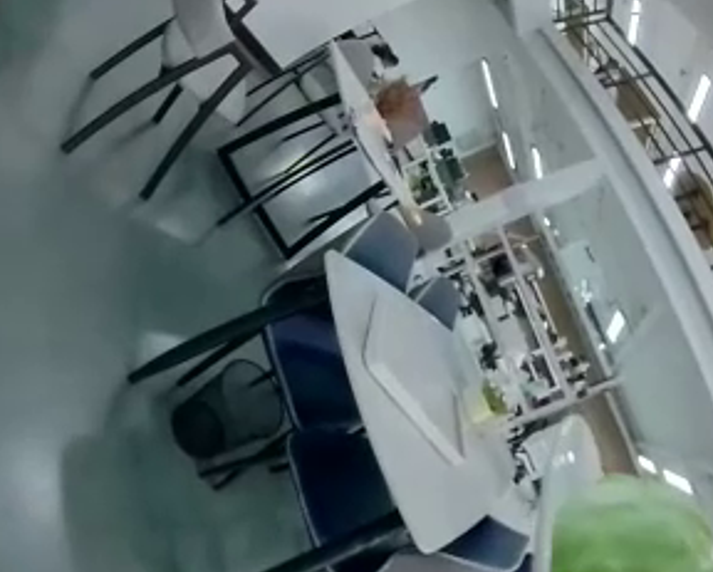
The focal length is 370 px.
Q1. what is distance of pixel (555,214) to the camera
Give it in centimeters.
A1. About 446.2 centimeters

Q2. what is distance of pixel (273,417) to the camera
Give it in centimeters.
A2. About 119.4 centimeters

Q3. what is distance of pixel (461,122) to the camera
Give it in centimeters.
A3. About 599.5 centimeters

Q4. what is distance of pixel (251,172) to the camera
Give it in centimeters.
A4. About 239.7 centimeters

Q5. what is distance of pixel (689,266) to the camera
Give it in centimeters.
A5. About 259.2 centimeters

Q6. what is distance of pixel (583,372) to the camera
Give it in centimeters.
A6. About 301.4 centimeters

